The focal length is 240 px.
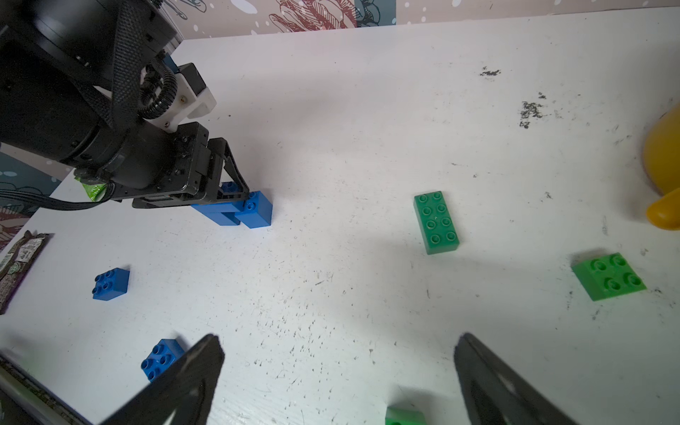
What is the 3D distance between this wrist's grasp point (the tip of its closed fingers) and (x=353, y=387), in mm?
176

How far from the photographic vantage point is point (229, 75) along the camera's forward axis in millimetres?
540

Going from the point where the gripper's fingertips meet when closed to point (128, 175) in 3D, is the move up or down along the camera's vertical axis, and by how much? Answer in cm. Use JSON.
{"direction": "up", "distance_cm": 7.7}

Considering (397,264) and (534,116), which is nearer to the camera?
(397,264)

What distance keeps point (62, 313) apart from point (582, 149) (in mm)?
728

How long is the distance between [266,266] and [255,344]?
84 mm

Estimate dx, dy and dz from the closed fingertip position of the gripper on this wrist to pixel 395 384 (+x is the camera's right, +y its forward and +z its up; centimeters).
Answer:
(5.4, 13.0, -10.3)

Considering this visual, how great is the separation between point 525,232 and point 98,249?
1.992 feet

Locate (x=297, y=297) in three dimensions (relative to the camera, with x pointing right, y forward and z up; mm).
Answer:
(-48, 282, -96)

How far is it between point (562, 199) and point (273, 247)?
346mm

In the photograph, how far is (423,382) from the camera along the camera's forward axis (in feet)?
0.727

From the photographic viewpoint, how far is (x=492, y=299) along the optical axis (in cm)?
23.9

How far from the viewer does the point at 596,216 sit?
0.253 m

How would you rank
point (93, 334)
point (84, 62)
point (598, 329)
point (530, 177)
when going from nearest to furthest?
point (84, 62)
point (598, 329)
point (530, 177)
point (93, 334)

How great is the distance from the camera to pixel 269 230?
332mm

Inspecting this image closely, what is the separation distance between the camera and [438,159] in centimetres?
32.4

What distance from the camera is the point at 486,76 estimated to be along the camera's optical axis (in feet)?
1.224

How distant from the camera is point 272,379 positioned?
25.0 cm

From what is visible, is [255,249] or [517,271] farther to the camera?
[255,249]

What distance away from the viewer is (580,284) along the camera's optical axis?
0.229 metres

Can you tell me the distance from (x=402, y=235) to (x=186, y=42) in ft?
2.565

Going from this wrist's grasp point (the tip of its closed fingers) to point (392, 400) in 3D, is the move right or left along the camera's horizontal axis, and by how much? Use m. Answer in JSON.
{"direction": "right", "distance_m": 0.050}

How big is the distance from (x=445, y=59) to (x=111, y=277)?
23.78 inches

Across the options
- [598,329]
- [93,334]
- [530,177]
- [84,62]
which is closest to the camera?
[84,62]

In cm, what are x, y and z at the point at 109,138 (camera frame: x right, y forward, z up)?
(-16.8, 17.5, 4.9)

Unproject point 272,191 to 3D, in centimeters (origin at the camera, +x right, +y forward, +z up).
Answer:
(-10.0, 36.2, 2.7)

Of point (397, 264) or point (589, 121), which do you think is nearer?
point (397, 264)
